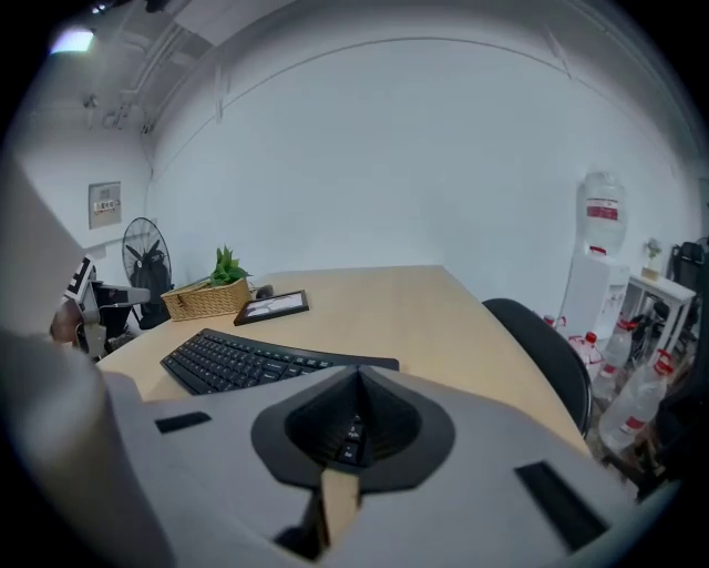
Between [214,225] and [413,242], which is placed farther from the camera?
[214,225]

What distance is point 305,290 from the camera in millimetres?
598

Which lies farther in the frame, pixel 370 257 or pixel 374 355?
pixel 370 257

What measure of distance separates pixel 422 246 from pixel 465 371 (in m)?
0.660

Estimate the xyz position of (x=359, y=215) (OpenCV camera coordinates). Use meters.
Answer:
(0.015, -0.328, 0.787)

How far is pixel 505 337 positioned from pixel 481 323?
0.194 ft

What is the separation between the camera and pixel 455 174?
622 mm

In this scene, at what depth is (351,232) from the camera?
0.820m

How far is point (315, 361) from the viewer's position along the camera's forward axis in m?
0.174

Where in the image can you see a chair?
(542, 356)

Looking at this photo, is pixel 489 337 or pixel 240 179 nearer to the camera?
pixel 489 337

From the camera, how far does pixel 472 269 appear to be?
0.727m

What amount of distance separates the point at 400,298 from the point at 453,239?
1.642 feet

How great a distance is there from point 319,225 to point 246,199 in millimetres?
566

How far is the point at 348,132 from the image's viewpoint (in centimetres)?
66.3

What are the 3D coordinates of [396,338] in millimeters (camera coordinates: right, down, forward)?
(71, 101, 288)

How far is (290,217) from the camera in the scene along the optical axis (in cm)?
87.1

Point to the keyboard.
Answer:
[238,361]

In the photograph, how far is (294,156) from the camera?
2.481ft
